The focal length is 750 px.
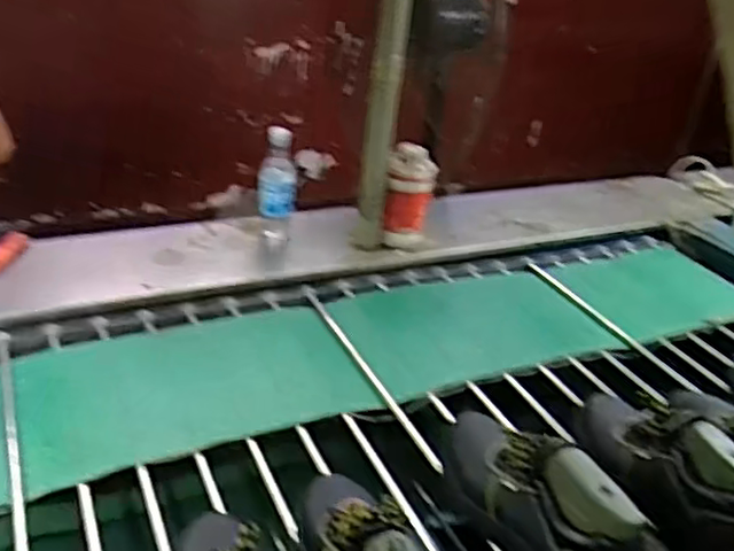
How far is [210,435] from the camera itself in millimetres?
1032

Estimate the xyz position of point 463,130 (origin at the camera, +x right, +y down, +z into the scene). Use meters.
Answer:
(0.245, -0.366, 1.876)

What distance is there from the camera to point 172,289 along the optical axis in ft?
4.315

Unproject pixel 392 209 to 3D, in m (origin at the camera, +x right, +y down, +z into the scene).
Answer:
(0.052, -0.132, 1.490)

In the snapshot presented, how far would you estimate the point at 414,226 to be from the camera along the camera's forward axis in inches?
60.55

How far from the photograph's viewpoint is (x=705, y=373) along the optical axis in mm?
1306

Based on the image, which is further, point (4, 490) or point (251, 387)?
point (251, 387)

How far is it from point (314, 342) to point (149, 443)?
1.145 feet

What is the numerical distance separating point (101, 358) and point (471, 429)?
586 mm

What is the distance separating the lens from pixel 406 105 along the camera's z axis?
2.040 metres

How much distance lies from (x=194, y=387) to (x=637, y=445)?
63.4 cm

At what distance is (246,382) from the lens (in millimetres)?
1149

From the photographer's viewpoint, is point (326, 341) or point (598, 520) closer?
point (598, 520)

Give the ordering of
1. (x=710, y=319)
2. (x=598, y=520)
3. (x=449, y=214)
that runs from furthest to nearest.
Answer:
(x=449, y=214) > (x=710, y=319) > (x=598, y=520)

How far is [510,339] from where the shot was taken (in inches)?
53.87

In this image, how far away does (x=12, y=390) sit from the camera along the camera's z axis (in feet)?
3.504

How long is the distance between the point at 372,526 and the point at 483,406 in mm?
480

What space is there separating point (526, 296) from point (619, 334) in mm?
192

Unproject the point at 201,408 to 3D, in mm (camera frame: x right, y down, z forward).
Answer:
(-240, 192, 1083)

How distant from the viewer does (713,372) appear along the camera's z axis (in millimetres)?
1287

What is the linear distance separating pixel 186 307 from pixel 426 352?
0.427 meters

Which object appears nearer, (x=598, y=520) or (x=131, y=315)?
(x=598, y=520)

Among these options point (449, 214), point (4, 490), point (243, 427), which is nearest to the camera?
point (4, 490)
